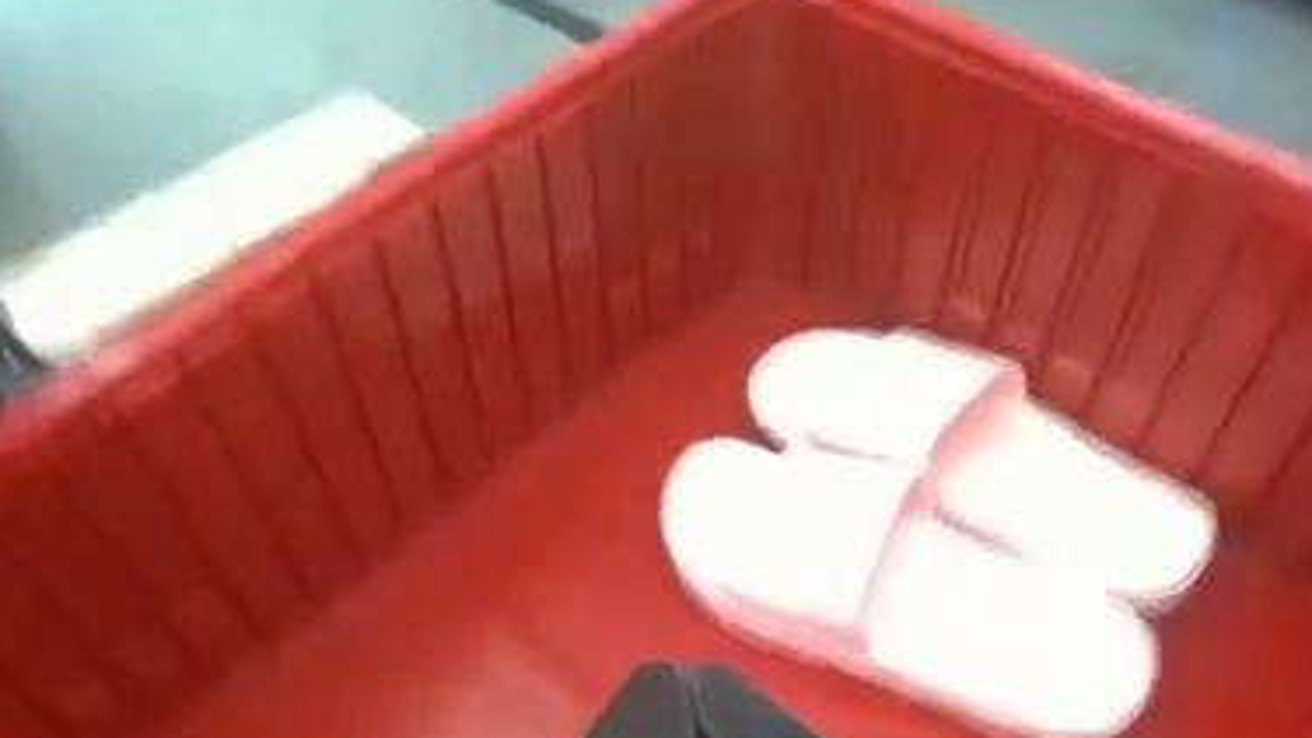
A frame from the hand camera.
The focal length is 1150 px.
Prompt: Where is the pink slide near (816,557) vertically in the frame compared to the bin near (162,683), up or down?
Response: up

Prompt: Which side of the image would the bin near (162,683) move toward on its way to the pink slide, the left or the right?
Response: right

